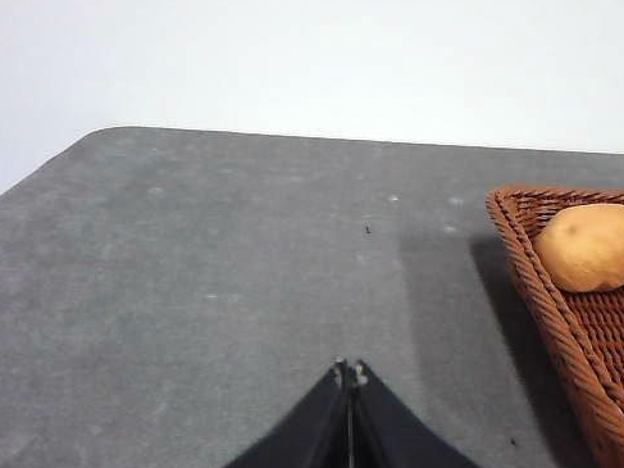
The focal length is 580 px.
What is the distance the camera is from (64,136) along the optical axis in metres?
0.78

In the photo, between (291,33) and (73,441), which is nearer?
(73,441)

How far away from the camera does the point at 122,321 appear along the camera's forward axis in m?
0.39

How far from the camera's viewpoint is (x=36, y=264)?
45.1 cm

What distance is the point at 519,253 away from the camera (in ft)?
1.19

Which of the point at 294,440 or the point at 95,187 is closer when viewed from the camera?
the point at 294,440

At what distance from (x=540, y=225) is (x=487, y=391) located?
0.588 feet

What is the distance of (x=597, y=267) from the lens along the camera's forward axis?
1.270ft

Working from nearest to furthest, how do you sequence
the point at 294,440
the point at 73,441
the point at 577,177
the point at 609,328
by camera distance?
1. the point at 294,440
2. the point at 73,441
3. the point at 609,328
4. the point at 577,177

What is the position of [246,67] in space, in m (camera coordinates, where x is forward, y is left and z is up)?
(0.728, 0.079, 0.202)

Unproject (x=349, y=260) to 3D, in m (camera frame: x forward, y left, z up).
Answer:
(0.472, -0.030, -0.022)

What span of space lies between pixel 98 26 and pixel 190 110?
0.14m

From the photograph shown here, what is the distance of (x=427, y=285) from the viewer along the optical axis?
1.441 feet

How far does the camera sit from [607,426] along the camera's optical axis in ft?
0.76

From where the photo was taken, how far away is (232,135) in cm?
77.3

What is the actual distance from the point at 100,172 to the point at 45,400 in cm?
36.7

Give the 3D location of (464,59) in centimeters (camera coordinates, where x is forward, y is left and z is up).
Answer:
(70.8, -18.5, 21.1)

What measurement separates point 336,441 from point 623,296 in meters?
0.38

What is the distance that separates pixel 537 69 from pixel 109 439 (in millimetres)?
635

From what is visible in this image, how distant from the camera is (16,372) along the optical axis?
340 millimetres

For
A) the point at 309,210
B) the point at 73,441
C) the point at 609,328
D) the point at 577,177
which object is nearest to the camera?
the point at 73,441

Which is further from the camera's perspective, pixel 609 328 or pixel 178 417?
pixel 609 328

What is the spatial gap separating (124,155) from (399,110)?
335 mm
